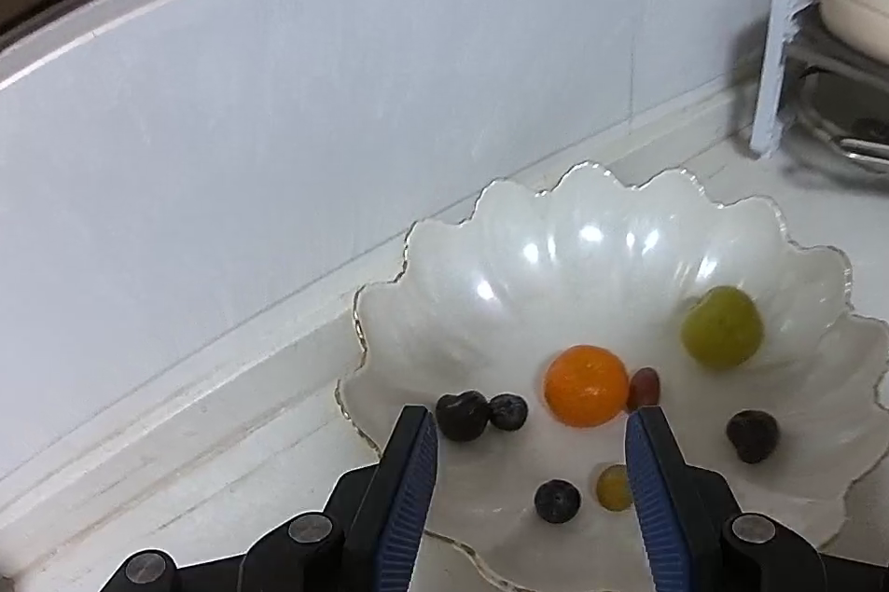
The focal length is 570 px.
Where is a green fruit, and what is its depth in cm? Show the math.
Location: (721, 330)
Edge pixels: (695, 359), (753, 301)
Apparent size = sqrt((753 - 695)^2 + (359 - 301)^2) = 82 px
True size ≈ 4.7 cm
Distance = focal length * true size / apparent size = 570 * 4.7 / 82 = 32.7 cm
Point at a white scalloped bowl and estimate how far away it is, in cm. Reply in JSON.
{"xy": [607, 262], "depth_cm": 38.0}
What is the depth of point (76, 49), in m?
0.17
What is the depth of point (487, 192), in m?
0.36
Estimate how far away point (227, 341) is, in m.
0.30
